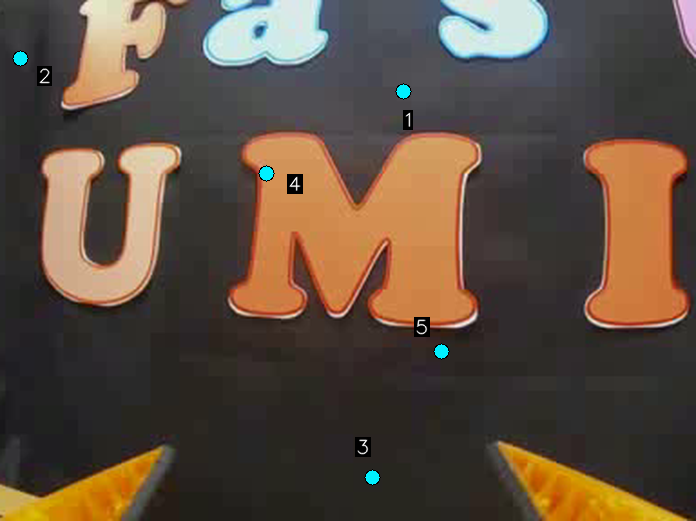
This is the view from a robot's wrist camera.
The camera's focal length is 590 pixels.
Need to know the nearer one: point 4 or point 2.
Point 4 is in front.
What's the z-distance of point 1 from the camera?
Looks like 885 millimetres.
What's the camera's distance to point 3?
It's roughly 786 millimetres from the lens.
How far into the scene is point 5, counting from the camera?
Around 799 millimetres.
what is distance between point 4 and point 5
I'd say 403 millimetres.
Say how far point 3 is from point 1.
Approximately 661 millimetres.
